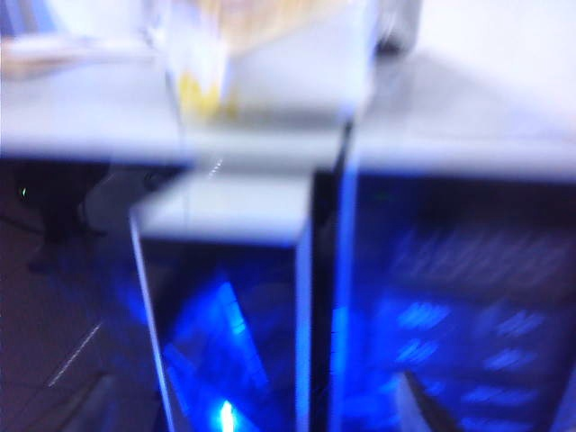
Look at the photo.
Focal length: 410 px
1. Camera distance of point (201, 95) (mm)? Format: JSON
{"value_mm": 128}
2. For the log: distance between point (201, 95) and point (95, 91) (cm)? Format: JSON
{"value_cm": 10.4}
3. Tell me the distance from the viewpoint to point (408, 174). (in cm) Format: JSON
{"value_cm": 11.0}
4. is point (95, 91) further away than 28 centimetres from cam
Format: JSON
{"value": false}
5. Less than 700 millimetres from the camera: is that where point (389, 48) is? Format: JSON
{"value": true}
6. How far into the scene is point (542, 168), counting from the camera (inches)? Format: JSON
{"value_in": 4.3}
